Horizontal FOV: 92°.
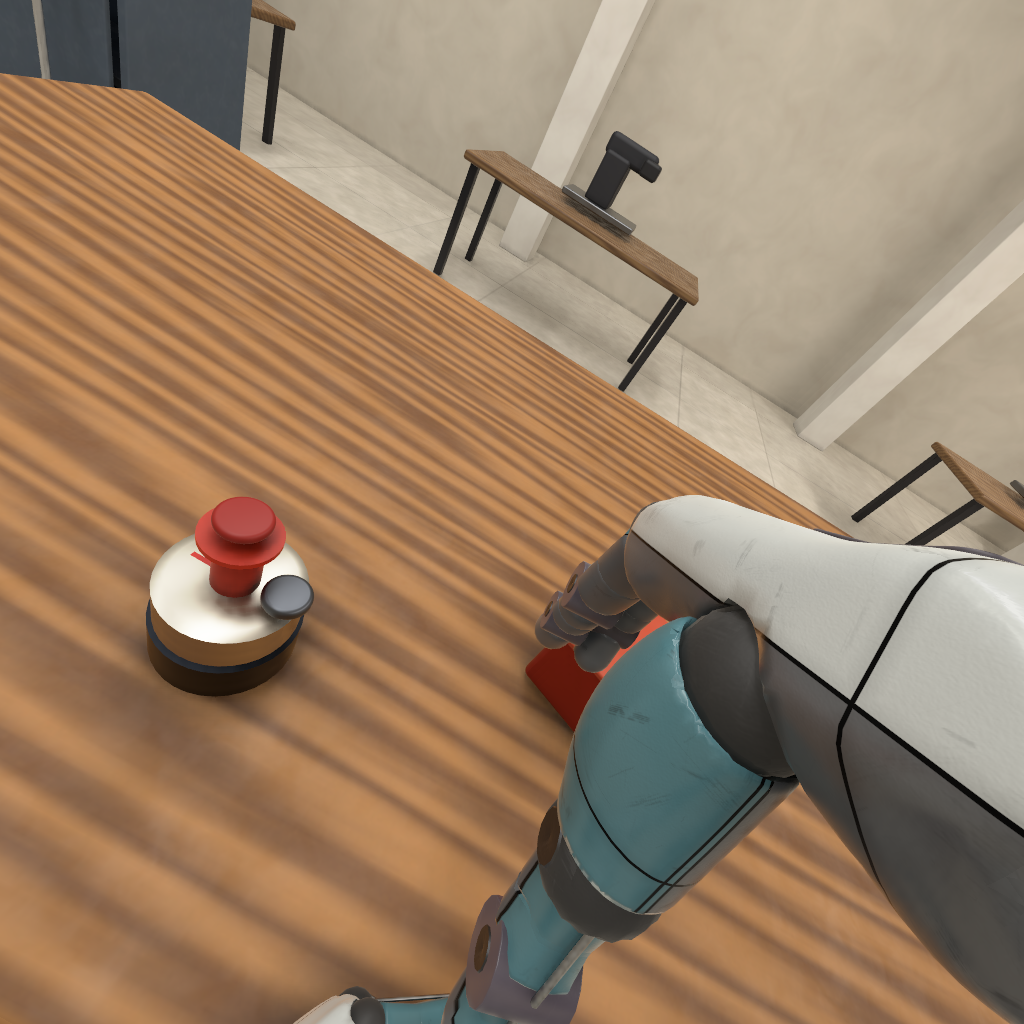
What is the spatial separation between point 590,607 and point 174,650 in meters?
0.316

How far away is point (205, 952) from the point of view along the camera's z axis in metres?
0.295

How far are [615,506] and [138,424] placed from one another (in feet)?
2.131

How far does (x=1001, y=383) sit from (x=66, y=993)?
6.216 meters

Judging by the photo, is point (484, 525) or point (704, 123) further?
point (704, 123)

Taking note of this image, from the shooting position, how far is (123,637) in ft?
1.261

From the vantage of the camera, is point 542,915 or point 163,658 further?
point 163,658

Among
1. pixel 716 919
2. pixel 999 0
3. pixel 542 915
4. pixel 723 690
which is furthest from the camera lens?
pixel 999 0

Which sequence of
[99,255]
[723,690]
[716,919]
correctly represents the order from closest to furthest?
[723,690] → [716,919] → [99,255]

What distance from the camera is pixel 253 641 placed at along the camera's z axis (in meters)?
0.350

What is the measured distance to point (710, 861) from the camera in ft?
0.306

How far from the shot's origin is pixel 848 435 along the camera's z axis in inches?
193.45

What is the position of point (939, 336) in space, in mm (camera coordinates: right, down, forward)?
(3298, -1354, 3818)

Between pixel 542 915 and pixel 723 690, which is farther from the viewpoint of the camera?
pixel 542 915

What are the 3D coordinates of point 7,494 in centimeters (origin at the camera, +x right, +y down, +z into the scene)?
(-42.5, -1.5, 41.7)

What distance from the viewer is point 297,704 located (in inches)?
16.05

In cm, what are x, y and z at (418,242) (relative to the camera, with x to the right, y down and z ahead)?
(-67.0, -193.1, 354.5)

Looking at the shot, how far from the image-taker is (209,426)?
56.0cm

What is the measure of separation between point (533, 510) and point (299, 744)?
429mm

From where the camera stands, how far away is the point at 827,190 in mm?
3943

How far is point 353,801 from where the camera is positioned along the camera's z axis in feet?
1.245

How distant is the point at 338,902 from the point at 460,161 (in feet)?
18.048

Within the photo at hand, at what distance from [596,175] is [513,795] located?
344.8 cm
